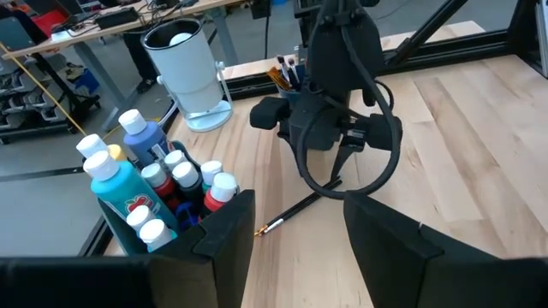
distance from fingertips to the tall cylinder (cm) = 44.8
